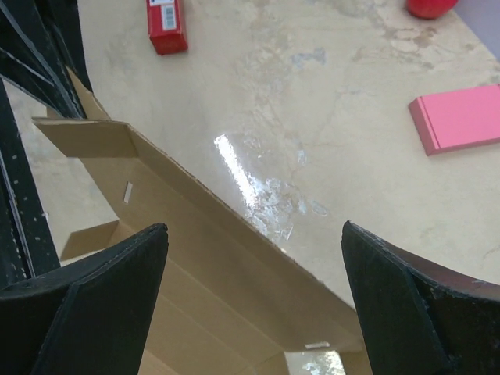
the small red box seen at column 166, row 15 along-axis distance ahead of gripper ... 16 inches.
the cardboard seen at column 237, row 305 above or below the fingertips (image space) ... Below.
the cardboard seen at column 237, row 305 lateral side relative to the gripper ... Left.
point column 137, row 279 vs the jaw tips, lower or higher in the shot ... Lower.
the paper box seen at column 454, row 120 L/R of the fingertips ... Right.
